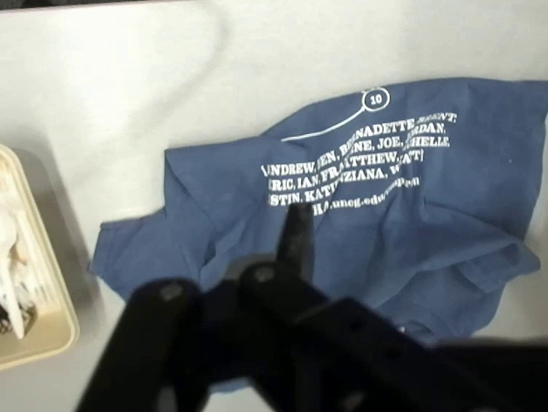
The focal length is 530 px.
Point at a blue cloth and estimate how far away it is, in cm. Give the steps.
Location: (411, 158)
Edges: (164, 188), (530, 215)
Span in the image = √((530 − 164)² + (215 − 188)²) = 367 px
Real span ≈ 41.9 cm
Distance from the camera = focal length × real span / span in the image = 530 × 41.9 / 367 = 60.5 cm
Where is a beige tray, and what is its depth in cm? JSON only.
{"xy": [4, 352], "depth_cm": 55.3}
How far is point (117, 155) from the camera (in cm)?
55.5
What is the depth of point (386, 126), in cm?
58.2
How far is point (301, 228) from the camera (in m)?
0.138
